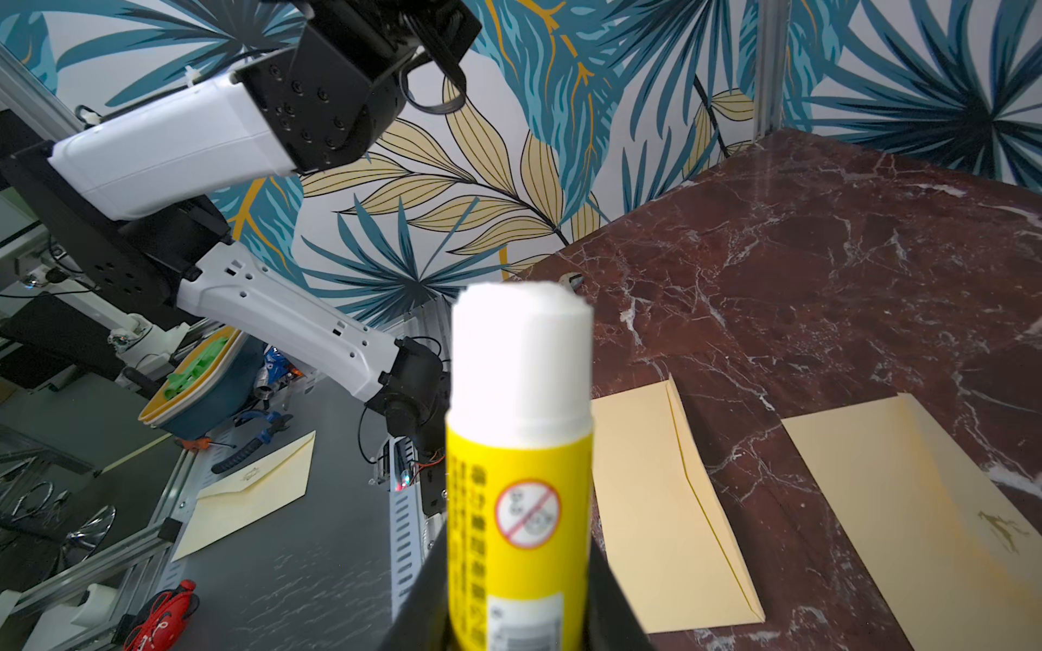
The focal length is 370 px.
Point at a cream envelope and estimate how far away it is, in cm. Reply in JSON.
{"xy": [674, 554], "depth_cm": 33.0}
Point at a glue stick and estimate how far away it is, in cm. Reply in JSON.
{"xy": [519, 441], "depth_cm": 4.8}
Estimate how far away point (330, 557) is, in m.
0.452
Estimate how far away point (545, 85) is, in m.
0.598
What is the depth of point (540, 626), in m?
0.053
